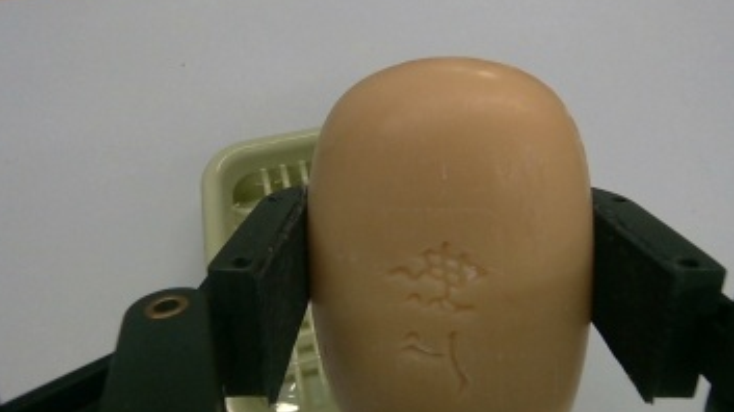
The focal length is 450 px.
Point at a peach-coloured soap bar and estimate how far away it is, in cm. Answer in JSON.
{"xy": [450, 200], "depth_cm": 7.5}
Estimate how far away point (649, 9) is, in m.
0.300
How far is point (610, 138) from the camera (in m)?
0.246
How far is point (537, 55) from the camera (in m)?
0.275
